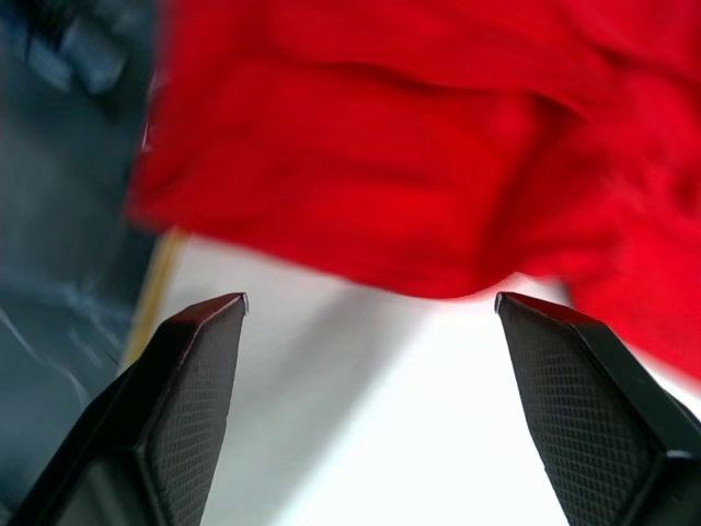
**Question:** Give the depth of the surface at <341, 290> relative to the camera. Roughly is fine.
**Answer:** 13 cm

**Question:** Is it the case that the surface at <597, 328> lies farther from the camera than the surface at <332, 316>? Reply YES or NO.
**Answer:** NO

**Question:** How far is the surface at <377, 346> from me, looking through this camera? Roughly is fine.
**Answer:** 13 cm

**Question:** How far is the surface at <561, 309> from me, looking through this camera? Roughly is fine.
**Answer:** 8 cm

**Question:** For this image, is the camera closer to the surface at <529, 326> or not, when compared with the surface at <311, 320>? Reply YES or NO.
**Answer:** YES

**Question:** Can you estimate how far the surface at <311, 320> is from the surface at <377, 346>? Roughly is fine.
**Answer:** 2 cm

